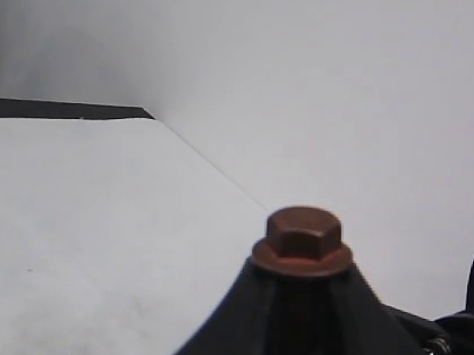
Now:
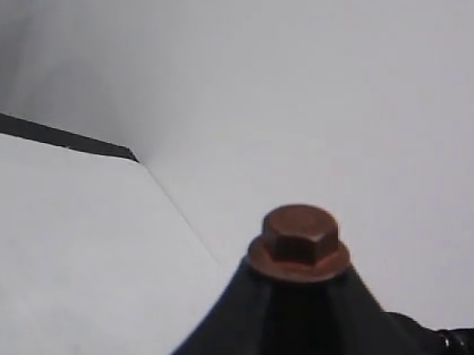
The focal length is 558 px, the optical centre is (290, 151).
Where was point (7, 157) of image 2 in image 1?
[26, 138]
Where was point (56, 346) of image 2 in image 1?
[116, 304]
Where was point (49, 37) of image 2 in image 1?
[36, 13]
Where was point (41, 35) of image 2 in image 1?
[28, 12]
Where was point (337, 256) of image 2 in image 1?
on the gripper
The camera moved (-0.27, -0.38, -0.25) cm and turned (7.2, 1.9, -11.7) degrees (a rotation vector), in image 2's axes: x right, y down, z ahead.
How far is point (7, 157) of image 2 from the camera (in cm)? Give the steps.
In image 1: (26, 138)
Lens distortion: small
With the camera's turn undone = (26, 138) rotated by (-7.2, -1.9, 11.7) degrees = (5, 152)
Parallax in y = 152 - 157 = -5 px, too small to triangulate
Estimated depth ≈ 59.6 cm
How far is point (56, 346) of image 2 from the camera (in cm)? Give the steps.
In image 1: (116, 304)
Lens distortion: small
With the camera's turn undone = (116, 304) rotated by (-7.2, -1.9, 11.7) degrees = (52, 341)
Parallax in y = 341 - 346 = -5 px, too small to triangulate
Estimated depth ≈ 44.1 cm
